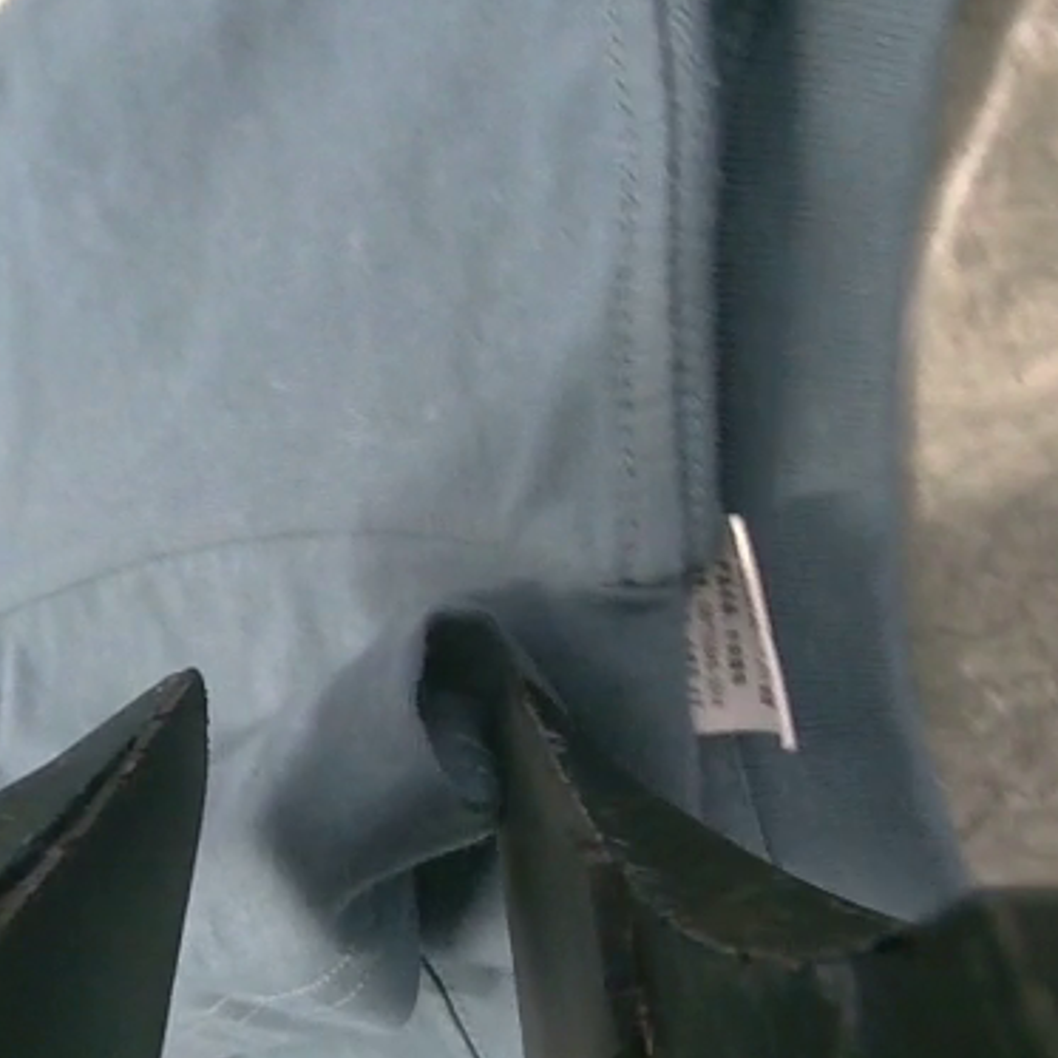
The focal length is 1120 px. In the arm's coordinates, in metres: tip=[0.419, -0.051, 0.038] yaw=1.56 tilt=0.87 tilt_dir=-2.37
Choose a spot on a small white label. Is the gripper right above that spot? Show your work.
Small white label: at (738, 682)
Where the gripper would land: (359, 693)
Offset right in the image ~ 0.044 m
Offset up in the image ~ 0.006 m
Image right, in the arm's axes = (cos(yaw), sin(yaw)) = (cos(1.56), sin(1.56)) = (0.011, 1.000)
Image up, in the arm's axes = (-sin(yaw), cos(yaw)) = (-1.000, 0.011)
Move = offset right * image right + offset up * image up = 0.044 * (0.011, 1.000) + 0.006 * (-1.000, 0.011) = (-0.006, 0.044) m
New position = tip + move = (0.419, -0.051) + (-0.006, 0.044) = (0.413, -0.007) m
Distance to move = sqrt((-0.006)**2 + 0.044**2) = 0.044 m
Lined up (within 0.02 m)? 0.044 >= 0.02, so no
